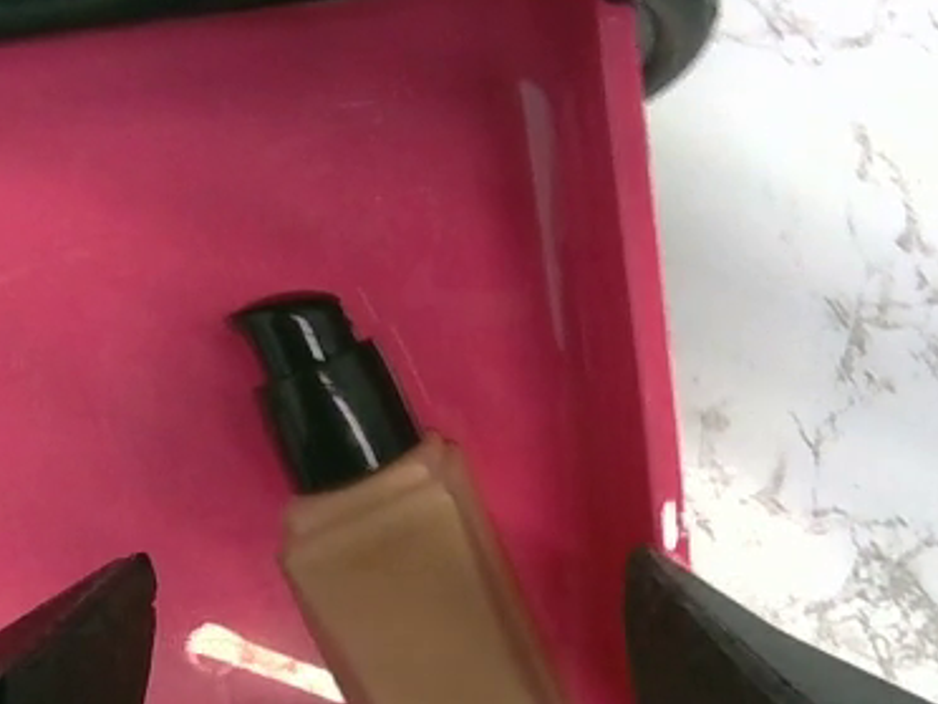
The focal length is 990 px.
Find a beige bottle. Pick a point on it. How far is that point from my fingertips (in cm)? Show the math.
Where the fingertips would meet: pixel (386, 579), depth ≈ 14.9 cm
Beige bottle: pixel (397, 571), depth ≈ 15.6 cm
Forward = object depth − fingertip depth = 15.6 − 14.9 = 0.7 cm
Right of the fingertips ≈ 0.2 cm
Down from the fingertips ≈ 0.0 cm
Total distance = √(forward² + right² + down²) = √(0.7² + 0.2² + 0.0²) = 0.7 cm
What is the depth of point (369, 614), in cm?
15.7
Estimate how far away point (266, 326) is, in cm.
15.7
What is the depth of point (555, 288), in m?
0.17
